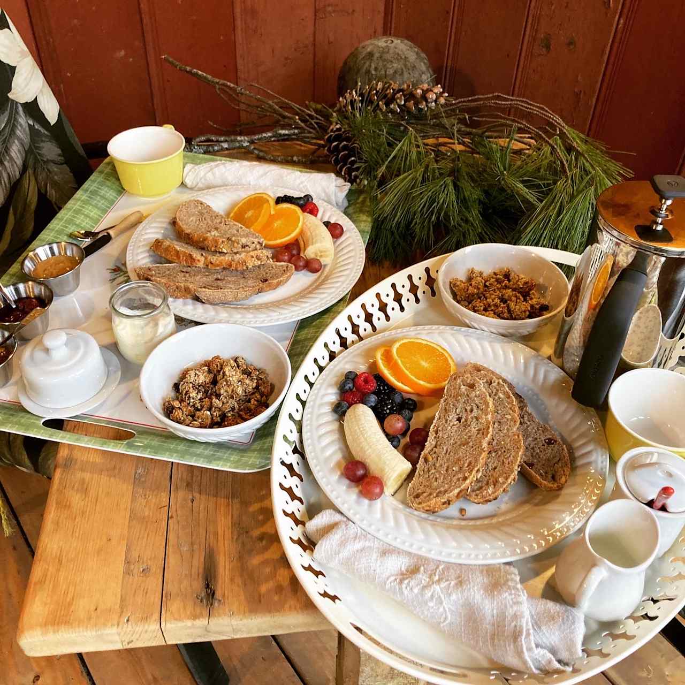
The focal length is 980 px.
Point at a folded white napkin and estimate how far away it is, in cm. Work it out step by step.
Pixel: (457, 597)
Edges: (305, 527), (581, 653)
Size in pixels = √((581 − 305)² + (653 − 527)²) = 303 px
Physical size ≈ 24.2 cm
Depth = focal length × physical size ÷ size in pixels = 980 × 24.2 ÷ 303 = 78.3 cm
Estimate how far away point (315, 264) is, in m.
1.099
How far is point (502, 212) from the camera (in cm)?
118.2
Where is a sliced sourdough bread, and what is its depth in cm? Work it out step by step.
Pixel: (217, 281)
Edges: (139, 278), (289, 278)
Size in pixels = 289 − 139 = 150 px
Physical size ≈ 16.1 cm
Depth = focal length × physical size ÷ size in pixels = 980 × 16.1 ÷ 150 = 105.2 cm
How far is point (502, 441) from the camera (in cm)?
88.5
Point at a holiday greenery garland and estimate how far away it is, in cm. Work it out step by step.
Pixel: (438, 162)
Edges: (168, 60), (596, 197)
Size in pixels = √((596 − 168)² + (197 − 60)²) = 449 px
Physical size ≈ 54.0 cm
Depth = focal length × physical size ÷ size in pixels = 980 × 54.0 ÷ 449 = 117.9 cm
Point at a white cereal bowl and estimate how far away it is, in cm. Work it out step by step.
Pixel: (205, 349)
Edges: (139, 383), (289, 360)
Size in pixels = √((289 − 139)² + (383 − 360)²) = 152 px
Physical size ≈ 14.6 cm
Depth = focal length × physical size ÷ size in pixels = 980 × 14.6 ÷ 152 = 94.1 cm
